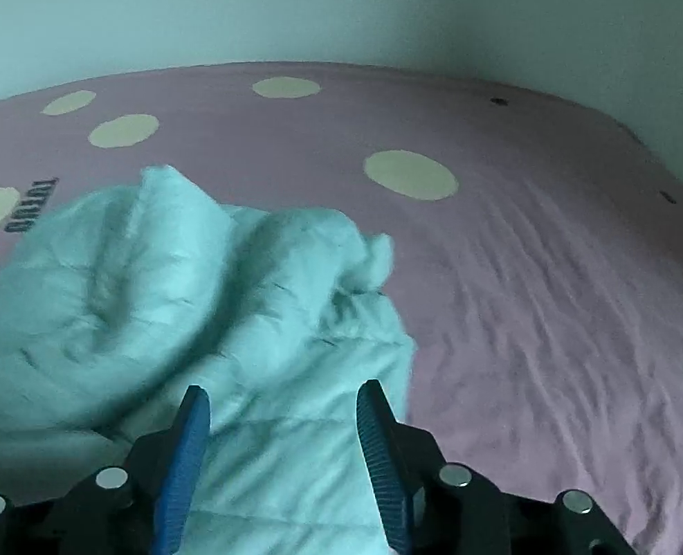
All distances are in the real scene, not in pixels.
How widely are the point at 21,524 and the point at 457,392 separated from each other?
0.924ft

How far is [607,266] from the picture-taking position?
41.5 centimetres

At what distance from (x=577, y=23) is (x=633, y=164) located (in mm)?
339

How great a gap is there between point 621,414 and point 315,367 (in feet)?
0.864

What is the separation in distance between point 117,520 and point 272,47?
2.765ft

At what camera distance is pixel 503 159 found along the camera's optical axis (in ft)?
1.817

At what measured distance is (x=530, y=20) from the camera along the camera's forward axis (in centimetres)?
71.1

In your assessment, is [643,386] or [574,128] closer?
[643,386]

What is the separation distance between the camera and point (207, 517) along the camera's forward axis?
6.65 inches

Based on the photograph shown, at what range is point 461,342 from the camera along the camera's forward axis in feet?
1.061

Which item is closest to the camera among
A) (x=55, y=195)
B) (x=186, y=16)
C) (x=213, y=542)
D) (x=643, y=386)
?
(x=213, y=542)

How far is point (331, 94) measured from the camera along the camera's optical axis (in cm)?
64.1

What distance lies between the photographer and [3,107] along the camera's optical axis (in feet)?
2.085

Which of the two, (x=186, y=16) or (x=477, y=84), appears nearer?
(x=186, y=16)

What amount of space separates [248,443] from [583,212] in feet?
1.631

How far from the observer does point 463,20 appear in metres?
0.718

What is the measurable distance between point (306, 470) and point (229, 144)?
1.414 feet

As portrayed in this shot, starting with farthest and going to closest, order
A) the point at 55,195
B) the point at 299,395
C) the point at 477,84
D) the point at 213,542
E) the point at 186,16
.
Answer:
the point at 477,84, the point at 186,16, the point at 55,195, the point at 299,395, the point at 213,542

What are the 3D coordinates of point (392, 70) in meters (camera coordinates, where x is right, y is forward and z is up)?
(0.110, 0.761, 0.403)

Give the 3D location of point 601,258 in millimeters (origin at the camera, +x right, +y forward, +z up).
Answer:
(302, 424, 24)

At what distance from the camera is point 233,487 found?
17.7 centimetres

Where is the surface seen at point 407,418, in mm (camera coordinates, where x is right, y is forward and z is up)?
(46, 274, -94)

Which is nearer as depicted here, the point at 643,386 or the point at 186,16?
the point at 643,386
